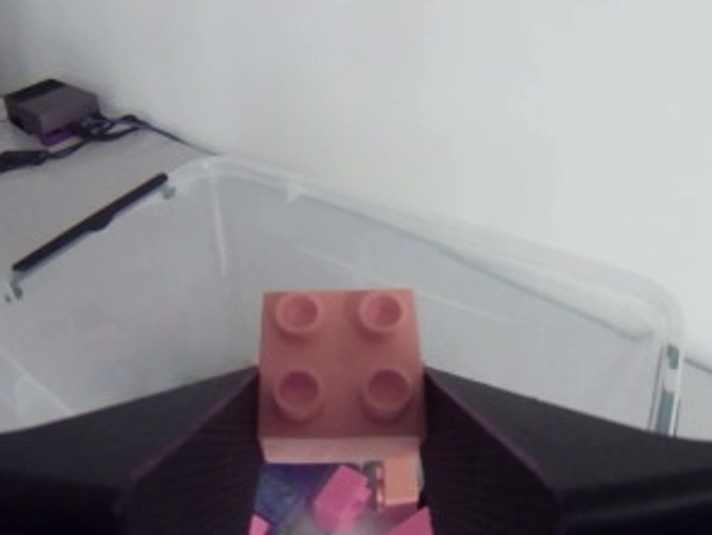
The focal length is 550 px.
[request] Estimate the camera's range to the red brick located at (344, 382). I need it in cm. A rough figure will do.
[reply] ~11 cm
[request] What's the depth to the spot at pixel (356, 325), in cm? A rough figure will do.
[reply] ~11 cm
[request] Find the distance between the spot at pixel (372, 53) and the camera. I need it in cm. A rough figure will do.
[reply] ~50 cm
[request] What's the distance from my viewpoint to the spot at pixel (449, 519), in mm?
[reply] ~86 mm
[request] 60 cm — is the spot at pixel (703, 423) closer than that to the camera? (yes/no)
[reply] Yes
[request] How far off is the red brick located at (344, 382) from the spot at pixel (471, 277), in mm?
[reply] ~167 mm
